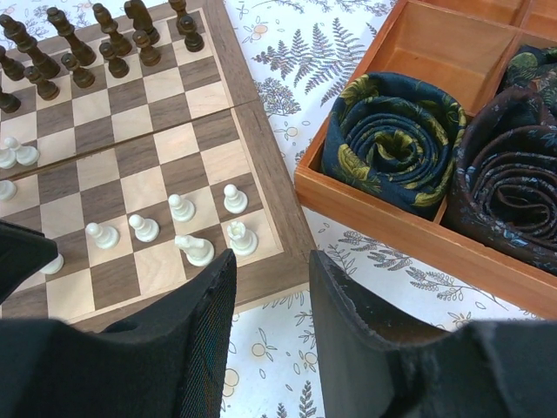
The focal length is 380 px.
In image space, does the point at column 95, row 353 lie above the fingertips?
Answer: No.
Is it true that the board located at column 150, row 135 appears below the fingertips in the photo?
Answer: No.
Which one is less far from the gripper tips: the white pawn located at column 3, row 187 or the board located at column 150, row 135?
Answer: The board is nearest.
